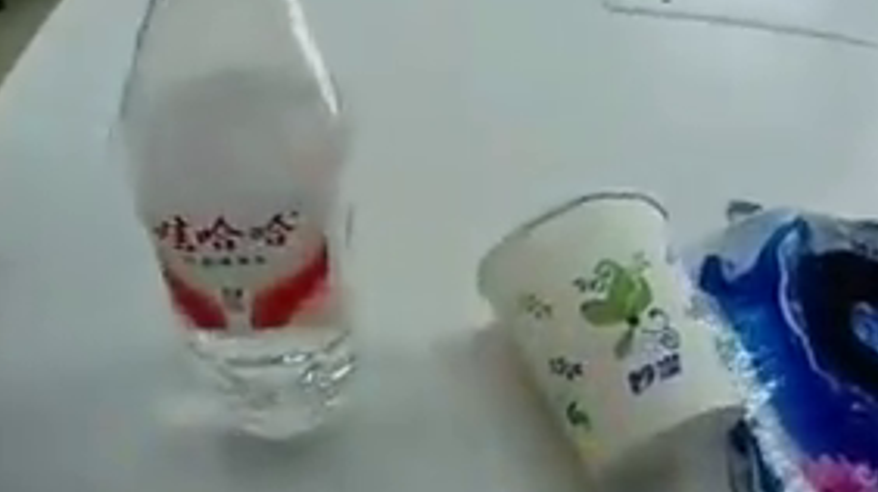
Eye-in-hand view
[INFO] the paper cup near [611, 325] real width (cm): 6
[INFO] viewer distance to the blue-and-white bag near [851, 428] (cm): 21
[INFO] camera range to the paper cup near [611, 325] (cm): 19
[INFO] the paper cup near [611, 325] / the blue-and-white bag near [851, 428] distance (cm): 11
